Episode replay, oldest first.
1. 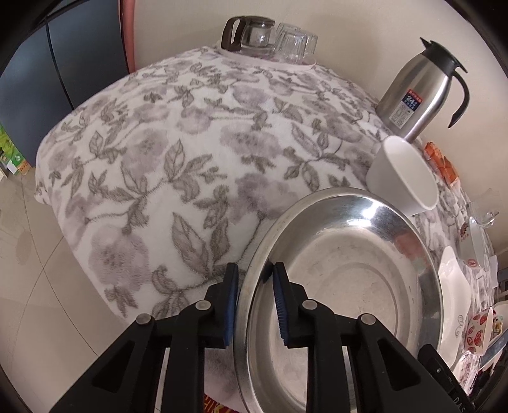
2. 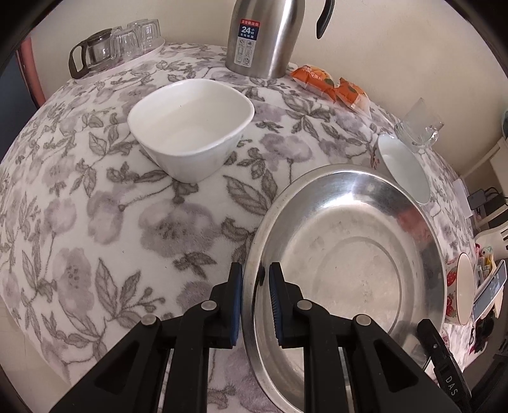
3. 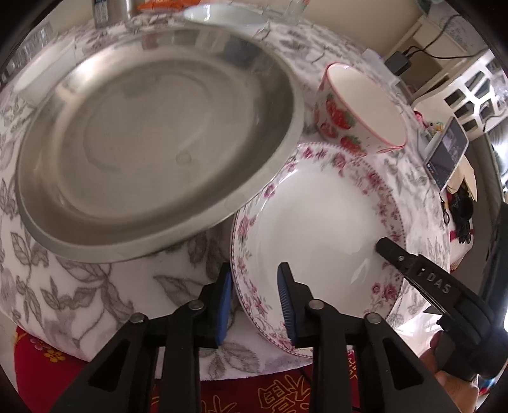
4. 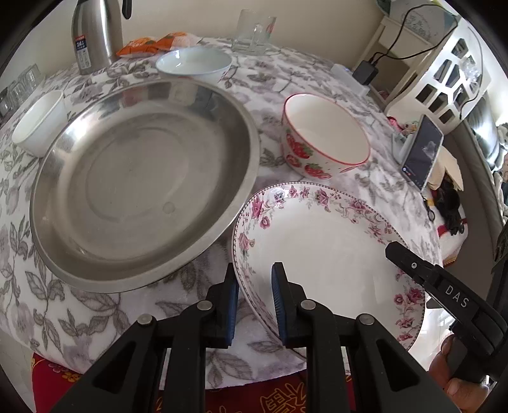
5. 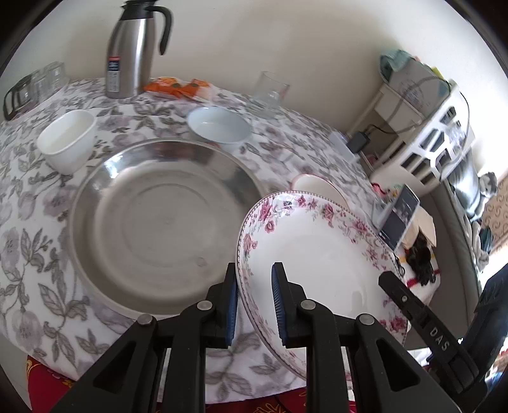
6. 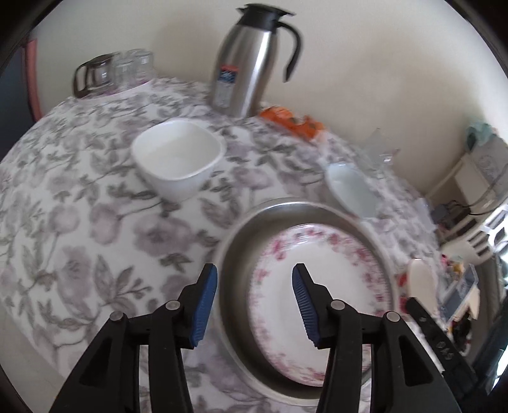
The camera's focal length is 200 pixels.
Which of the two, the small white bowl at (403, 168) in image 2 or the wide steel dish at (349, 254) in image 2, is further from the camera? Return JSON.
{"result": "small white bowl"}

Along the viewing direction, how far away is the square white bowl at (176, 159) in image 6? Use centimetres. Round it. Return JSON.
{"result_cm": 28}

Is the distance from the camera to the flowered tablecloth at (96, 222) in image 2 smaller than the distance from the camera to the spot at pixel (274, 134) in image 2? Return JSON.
{"result": true}

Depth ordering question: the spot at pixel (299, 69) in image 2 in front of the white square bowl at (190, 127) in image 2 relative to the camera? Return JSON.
{"result": false}

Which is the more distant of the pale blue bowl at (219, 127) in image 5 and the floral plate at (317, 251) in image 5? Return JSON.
{"result": "pale blue bowl"}

